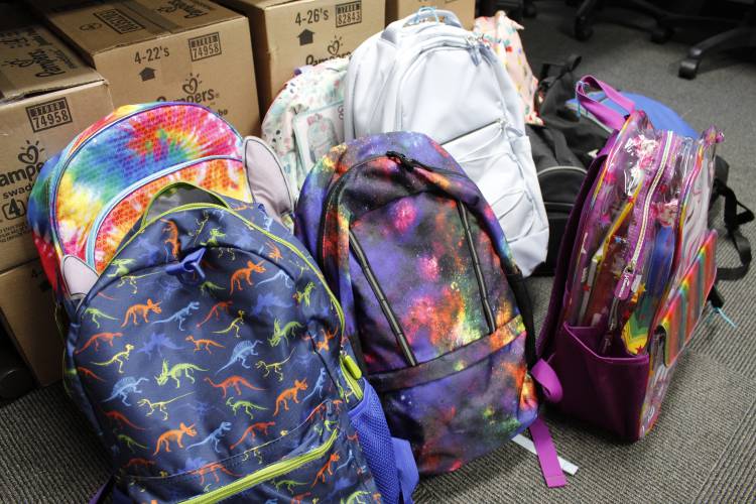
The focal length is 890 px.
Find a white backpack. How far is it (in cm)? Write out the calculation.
Location: (453, 114)
Opposite edges: (382, 31), (547, 243)
Apparent size = √((547 − 382)² + (243 − 31)²) = 269 px
Physical size ≈ 39.0 cm
Depth = focal length × physical size / apparent size = 890 × 39.0 / 269 = 129.0 cm
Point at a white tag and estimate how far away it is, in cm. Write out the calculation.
Location: (531, 449)
Opposite edges: (512, 437), (577, 471)
Apparent size = √((577 − 512)² + (471 − 437)²) = 73 px
Physical size ≈ 10.0 cm
Depth = focal length × physical size / apparent size = 890 × 10.0 / 73 = 121.9 cm
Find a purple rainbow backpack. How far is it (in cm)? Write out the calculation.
Location: (630, 269)
Opposite edges: (606, 429), (648, 118)
Apparent size = √((648 − 606)² + (429 − 118)²) = 314 px
Physical size ≈ 39.9 cm
Depth = focal length × physical size / apparent size = 890 × 39.9 / 314 = 113.1 cm
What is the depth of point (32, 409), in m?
1.275
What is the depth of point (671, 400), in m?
1.293
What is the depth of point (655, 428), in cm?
125.5
